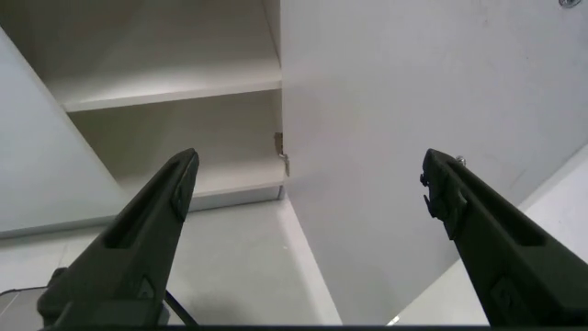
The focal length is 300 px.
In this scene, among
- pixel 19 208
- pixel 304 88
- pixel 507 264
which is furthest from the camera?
pixel 19 208

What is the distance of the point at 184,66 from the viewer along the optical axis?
502 mm

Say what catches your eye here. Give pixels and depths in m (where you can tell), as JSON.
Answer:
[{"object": "hinge", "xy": [282, 157]}, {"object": "shelf", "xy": [175, 92], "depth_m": 0.468}, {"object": "swung-out door", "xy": [414, 109]}]

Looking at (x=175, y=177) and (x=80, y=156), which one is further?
(x=80, y=156)

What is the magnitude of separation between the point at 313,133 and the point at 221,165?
13.15 inches

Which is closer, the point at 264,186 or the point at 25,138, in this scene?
the point at 25,138

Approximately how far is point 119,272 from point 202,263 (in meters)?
0.676

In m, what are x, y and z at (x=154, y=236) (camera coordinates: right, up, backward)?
(-0.037, -0.019, -0.082)

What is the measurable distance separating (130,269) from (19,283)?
87.8 cm

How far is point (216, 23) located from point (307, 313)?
1.995 ft

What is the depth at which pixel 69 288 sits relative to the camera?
0.062 m

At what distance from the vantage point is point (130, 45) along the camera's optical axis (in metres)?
0.542

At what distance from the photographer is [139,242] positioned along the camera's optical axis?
0.074 meters

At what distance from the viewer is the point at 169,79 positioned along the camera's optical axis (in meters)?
0.483

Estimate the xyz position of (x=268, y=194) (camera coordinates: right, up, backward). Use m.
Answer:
(-0.054, -0.074, -0.770)

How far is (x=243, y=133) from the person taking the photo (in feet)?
2.474

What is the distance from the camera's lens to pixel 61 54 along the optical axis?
1.723ft

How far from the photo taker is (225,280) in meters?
0.663
